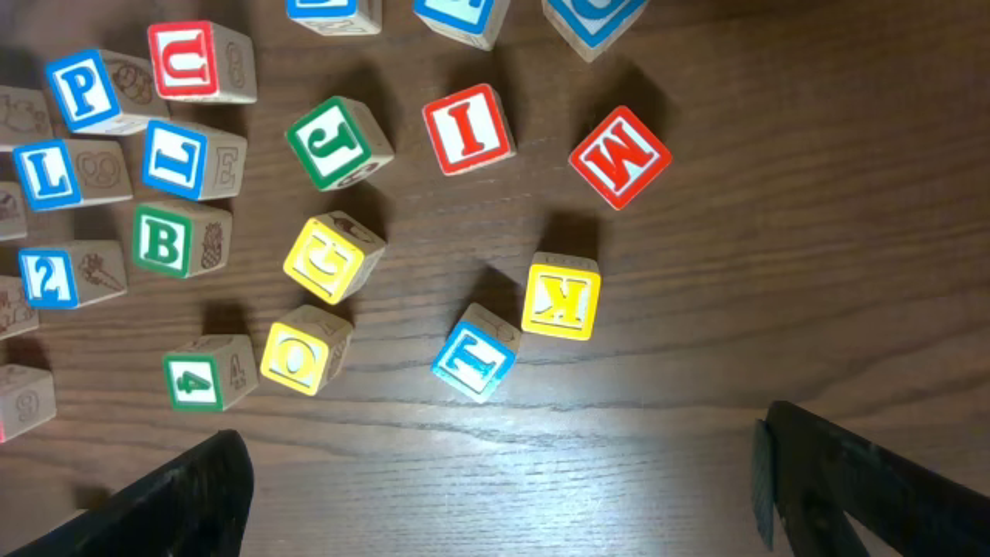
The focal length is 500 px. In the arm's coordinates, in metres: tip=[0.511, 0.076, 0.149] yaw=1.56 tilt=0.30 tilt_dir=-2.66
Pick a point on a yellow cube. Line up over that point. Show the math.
Yellow cube: at (565, 279)
Going straight down, the gripper lands at: (532, 309)
Gap right in the picture ~ 0.014 m
Gap up in the picture ~ 0.014 m
Picture right, in the arm's axes = (cos(yaw), sin(yaw)) = (cos(1.56), sin(1.56)) = (0.011, 1.000)
Picture up, in the arm's axes = (-sin(yaw), cos(yaw)) = (-1.000, 0.011)
Move = gap right * picture right + gap up * picture up = 0.014 * (0.011, 1.000) + 0.014 * (-1.000, 0.011) = (-0.014, 0.014) m
New position = tip + move = (0.511, 0.076) + (-0.014, 0.014) = (0.497, 0.090) m
Distance to move = sqrt((-0.014)**2 + 0.014**2) = 0.01980 m
Lined up to begin with (within 0.02 m)? 0.01980 < 0.02, so yes
